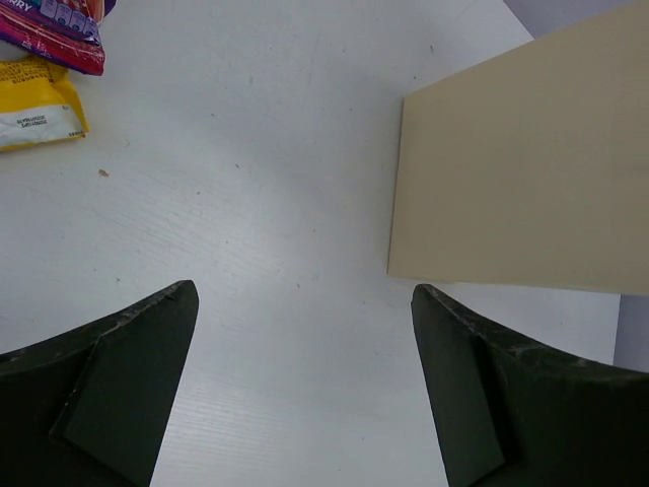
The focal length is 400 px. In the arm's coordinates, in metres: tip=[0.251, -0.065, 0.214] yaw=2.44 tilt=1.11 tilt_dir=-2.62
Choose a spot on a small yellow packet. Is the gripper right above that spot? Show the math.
Small yellow packet: pixel (42, 111)
Where the gripper would land: (168, 291)
Offset right in the picture ≈ -0.092 m
Offset up in the picture ≈ 0.116 m
Picture right, in the arm's axes = (cos(yaw), sin(yaw)) = (cos(2.44), sin(2.44)) = (-0.764, 0.645)
Picture up, in the arm's axes = (-sin(yaw), cos(yaw)) = (-0.645, -0.764)
Move = offset right × picture right + offset up × picture up = -0.092 × (-0.764, 0.645) + 0.116 × (-0.645, -0.764) = (-0.005, -0.148) m
New position = tip + move = (0.251, -0.065) + (-0.005, -0.148) = (0.246, -0.213) m
Distance to move = √((-0.005)² + (-0.148)²) = 0.148 m
Lined up (within 0.02 m)? 0.148 ≥ 0.02, so no
